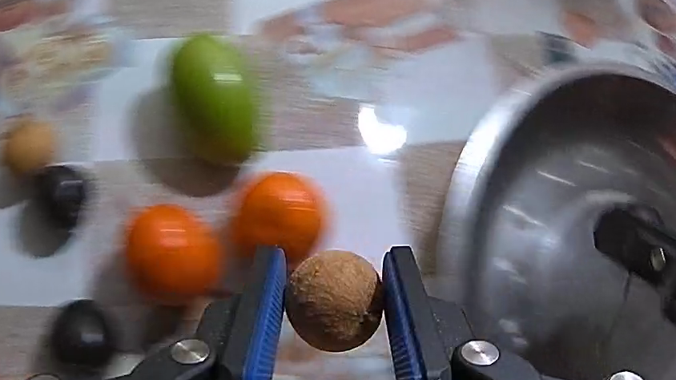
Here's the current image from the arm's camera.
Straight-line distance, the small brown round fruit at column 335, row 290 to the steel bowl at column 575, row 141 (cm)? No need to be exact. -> They're about 18 cm apart.
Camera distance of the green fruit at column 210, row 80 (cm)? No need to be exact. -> Around 18 cm.
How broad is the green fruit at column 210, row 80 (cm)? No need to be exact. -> Best guess: 3 cm.
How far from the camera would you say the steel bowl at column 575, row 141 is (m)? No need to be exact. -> That's 0.24 m.
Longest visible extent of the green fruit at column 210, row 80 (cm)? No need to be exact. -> 5 cm or so.
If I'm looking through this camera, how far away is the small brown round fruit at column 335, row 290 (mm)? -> I'd estimate 112 mm.
